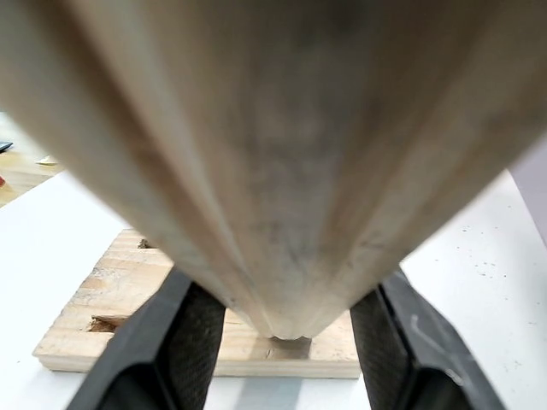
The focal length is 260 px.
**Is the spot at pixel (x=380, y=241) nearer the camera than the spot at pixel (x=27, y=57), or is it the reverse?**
The spot at pixel (x=27, y=57).

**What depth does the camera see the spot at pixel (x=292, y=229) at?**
47 mm.

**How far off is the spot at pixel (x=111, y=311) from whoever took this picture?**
144 mm.

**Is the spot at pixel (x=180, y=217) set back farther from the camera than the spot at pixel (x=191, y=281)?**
No.

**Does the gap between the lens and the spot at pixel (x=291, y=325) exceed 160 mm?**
No.

